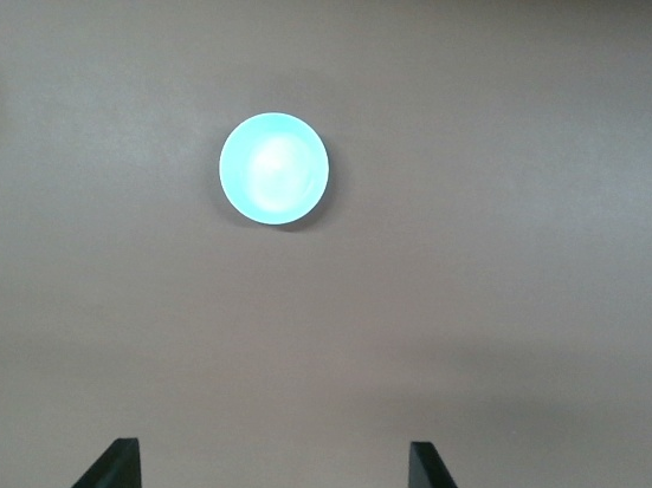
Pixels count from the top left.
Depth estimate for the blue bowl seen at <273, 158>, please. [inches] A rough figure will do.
21 in
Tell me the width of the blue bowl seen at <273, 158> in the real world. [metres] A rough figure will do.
0.12 m
